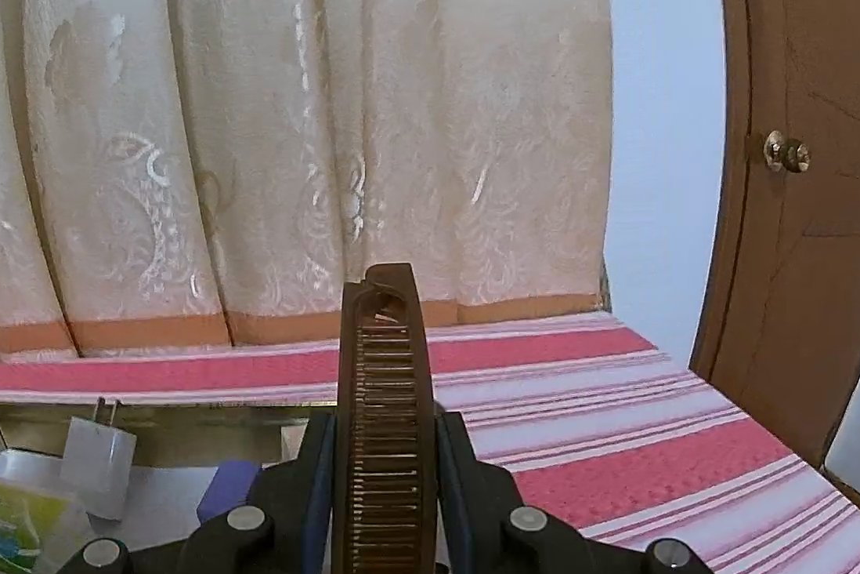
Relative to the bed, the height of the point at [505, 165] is 15 centimetres.
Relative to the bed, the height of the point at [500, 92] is 22 centimetres.
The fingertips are 11 centimetres off the bed.
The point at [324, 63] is 24 centimetres above the bed.
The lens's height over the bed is 19 centimetres.
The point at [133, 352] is 0 centimetres above the bed.
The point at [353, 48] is 25 centimetres above the bed.
